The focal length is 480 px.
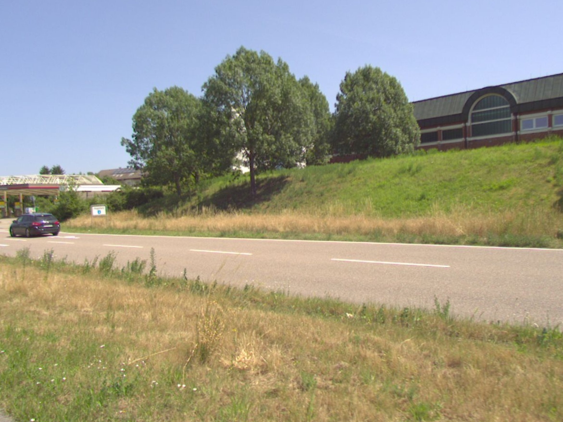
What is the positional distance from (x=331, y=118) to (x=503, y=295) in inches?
1611

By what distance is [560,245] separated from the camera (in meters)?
12.5

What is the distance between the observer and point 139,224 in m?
29.4

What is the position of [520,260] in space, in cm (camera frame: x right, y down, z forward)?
(519, 105, 1053)

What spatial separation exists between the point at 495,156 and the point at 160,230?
18686mm

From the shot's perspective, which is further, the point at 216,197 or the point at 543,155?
the point at 216,197

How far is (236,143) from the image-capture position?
107 feet

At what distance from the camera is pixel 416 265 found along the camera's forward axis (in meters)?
10.6

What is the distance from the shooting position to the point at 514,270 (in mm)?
9345

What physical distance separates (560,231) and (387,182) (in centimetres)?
1482

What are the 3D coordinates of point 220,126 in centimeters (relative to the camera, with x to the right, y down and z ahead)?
(-430, -578, 3350)

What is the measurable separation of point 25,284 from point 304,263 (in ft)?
20.5

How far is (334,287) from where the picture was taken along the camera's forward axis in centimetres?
874

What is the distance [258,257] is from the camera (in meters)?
13.6

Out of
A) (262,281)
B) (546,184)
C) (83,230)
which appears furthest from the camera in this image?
(83,230)

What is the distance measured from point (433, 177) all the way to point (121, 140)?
26.4 metres

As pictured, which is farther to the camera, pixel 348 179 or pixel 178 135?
pixel 178 135

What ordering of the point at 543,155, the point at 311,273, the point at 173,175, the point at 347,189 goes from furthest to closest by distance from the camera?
the point at 173,175 → the point at 347,189 → the point at 543,155 → the point at 311,273

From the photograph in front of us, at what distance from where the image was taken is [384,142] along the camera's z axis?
38.7 m

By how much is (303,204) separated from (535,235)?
18536 millimetres

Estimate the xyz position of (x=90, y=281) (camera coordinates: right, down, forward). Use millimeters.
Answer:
(-3552, 1281, 8801)

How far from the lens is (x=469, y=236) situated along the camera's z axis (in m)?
15.1

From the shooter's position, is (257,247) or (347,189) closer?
(257,247)
